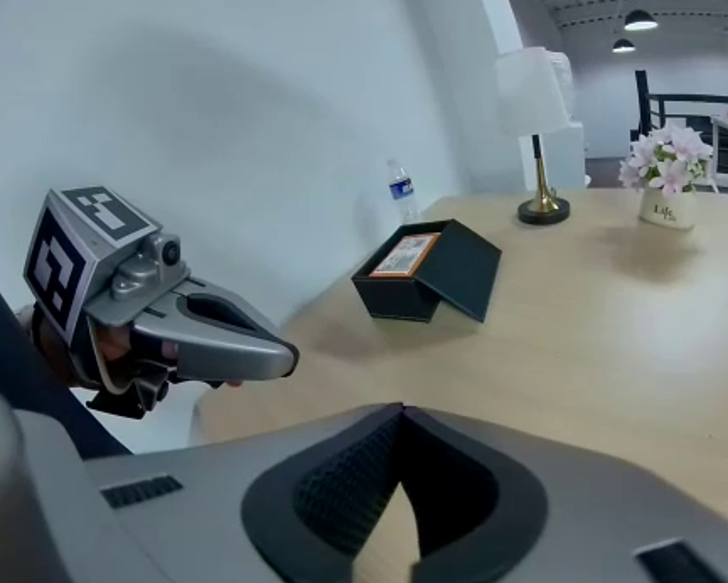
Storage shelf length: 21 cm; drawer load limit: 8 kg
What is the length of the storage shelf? 21 cm
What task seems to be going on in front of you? Someone seems to be using hand-held grippers to handle a dark box and what's inside it on the table.
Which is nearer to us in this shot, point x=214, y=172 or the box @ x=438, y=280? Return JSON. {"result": "box @ x=438, y=280"}
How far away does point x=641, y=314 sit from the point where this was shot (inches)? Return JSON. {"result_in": 8}
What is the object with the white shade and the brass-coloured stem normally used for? It is a lamp, used for giving light.
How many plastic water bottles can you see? You can see one plastic water bottle.
